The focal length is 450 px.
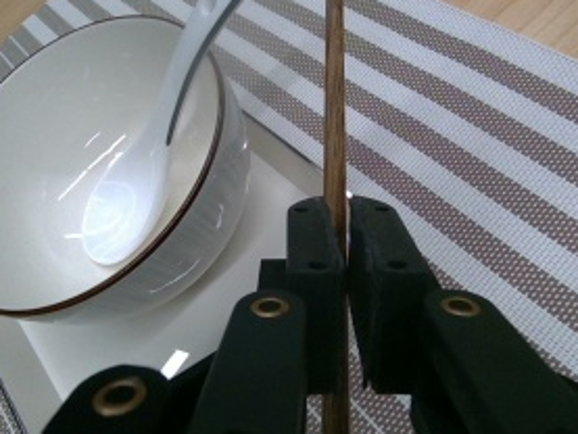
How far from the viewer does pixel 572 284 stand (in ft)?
0.508

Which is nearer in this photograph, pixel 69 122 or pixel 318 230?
pixel 318 230

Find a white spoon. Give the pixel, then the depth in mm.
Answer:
(163,117), 165 mm

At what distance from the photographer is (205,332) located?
0.608 ft

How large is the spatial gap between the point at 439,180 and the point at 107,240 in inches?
5.54

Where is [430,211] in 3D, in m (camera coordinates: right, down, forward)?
(0.056, -0.002, 0.180)

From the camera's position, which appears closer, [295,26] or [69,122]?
[69,122]

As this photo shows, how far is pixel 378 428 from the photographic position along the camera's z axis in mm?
156

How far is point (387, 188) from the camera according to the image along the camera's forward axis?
18.9 cm

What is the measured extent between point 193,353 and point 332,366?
0.379 feet

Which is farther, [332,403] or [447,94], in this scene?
[447,94]

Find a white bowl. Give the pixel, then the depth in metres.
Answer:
[7, 201], 0.179 metres

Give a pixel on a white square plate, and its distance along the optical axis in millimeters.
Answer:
(151, 336), 192 millimeters

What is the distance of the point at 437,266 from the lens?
171 mm

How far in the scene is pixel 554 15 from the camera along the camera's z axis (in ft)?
0.647

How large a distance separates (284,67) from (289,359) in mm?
195

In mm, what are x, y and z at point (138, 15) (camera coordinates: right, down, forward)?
(-57, -76, 170)

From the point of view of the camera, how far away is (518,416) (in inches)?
1.98

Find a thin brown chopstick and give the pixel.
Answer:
[332,86]

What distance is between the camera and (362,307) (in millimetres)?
86

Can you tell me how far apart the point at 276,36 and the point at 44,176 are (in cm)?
13.5
